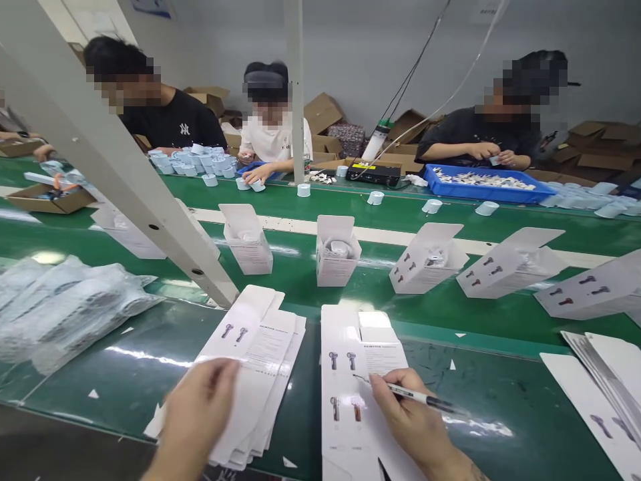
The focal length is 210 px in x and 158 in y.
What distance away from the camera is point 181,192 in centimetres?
125.3

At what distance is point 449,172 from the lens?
1.096 m

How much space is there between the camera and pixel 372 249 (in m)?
1.847

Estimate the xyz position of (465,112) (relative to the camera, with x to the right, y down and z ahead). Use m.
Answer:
(0.693, -0.810, 1.035)

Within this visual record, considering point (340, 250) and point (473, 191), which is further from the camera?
point (473, 191)

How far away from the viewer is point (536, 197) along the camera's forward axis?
2.898 ft

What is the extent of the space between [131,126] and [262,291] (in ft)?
5.294

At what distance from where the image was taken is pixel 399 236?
0.705m

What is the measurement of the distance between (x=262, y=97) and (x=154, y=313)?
1061 mm

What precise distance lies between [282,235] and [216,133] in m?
1.094

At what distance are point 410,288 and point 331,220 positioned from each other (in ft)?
0.972

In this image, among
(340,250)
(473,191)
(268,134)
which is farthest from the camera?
(268,134)

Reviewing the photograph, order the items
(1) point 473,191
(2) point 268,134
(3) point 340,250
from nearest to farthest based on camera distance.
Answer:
(3) point 340,250
(1) point 473,191
(2) point 268,134

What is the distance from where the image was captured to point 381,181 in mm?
980

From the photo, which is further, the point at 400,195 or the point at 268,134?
the point at 268,134

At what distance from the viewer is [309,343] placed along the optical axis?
16.76 inches

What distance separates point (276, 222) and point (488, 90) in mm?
1285

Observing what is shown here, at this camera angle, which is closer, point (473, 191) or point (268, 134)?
point (473, 191)

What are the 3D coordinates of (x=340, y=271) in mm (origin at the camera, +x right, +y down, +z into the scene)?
(42, 90, 462)

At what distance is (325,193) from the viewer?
91.5cm

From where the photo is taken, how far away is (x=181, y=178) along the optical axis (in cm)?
121.0

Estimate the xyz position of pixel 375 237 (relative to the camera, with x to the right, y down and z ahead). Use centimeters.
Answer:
(17.9, -1.3, 70.2)

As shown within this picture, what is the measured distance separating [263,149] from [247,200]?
1.556ft
